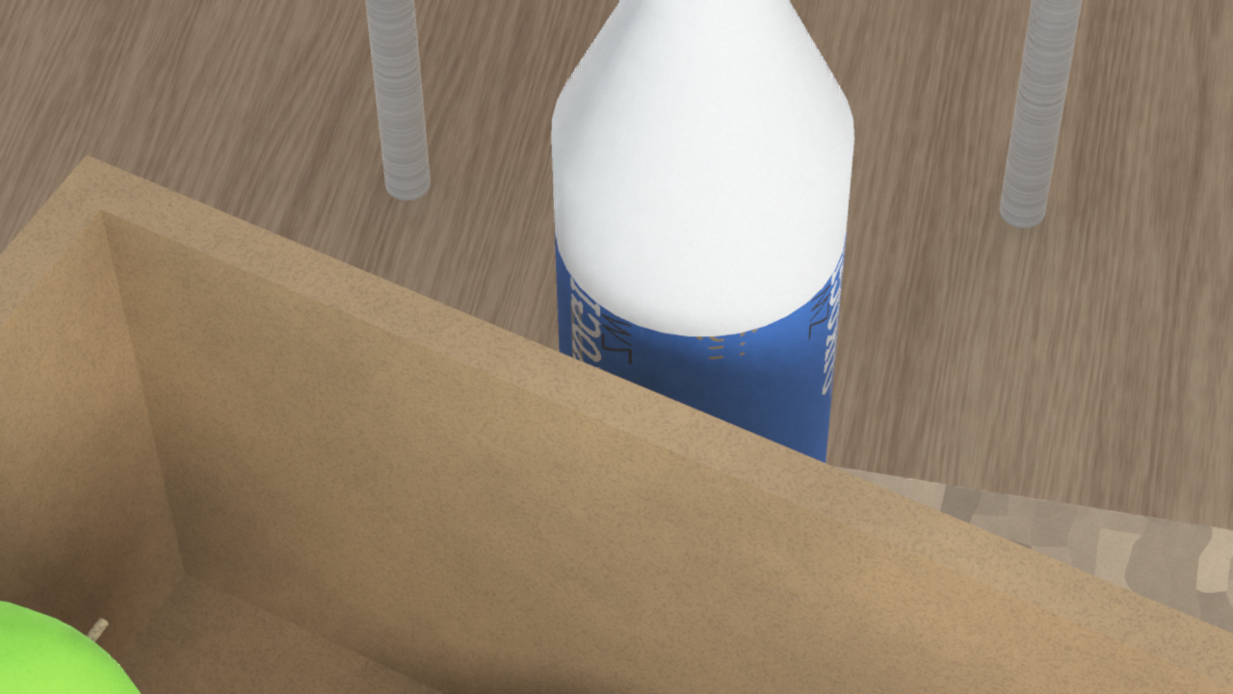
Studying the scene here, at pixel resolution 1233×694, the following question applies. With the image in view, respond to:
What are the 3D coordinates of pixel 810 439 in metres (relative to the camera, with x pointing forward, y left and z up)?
(0.769, -0.053, -0.025)

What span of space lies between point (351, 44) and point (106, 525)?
1.06m

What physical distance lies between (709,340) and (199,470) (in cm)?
16.5

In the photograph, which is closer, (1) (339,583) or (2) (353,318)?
(2) (353,318)

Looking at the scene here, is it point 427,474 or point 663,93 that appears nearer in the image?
point 663,93

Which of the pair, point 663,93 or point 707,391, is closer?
point 663,93

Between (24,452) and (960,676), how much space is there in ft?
0.81

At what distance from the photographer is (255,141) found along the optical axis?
1764 mm

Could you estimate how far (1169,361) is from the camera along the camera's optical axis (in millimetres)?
1651

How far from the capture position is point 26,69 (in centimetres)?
180.3

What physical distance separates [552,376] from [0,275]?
141mm

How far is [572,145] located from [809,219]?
0.06 m

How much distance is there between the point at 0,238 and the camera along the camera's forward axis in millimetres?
1716

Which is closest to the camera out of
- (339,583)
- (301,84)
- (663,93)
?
(663,93)

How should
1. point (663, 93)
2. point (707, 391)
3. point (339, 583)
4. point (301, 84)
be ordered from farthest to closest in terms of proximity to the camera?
point (301, 84) > point (339, 583) > point (707, 391) > point (663, 93)

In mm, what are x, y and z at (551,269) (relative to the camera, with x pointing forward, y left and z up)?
(1698, 39, 47)

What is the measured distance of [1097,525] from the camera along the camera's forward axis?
853mm

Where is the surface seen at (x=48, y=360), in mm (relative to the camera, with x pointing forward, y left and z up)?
(714, 145, -4)

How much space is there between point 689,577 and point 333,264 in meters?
0.12

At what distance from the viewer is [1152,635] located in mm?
629

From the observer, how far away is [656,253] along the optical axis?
0.69m

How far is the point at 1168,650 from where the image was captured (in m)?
0.63

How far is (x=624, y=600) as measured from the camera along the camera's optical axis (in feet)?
2.37
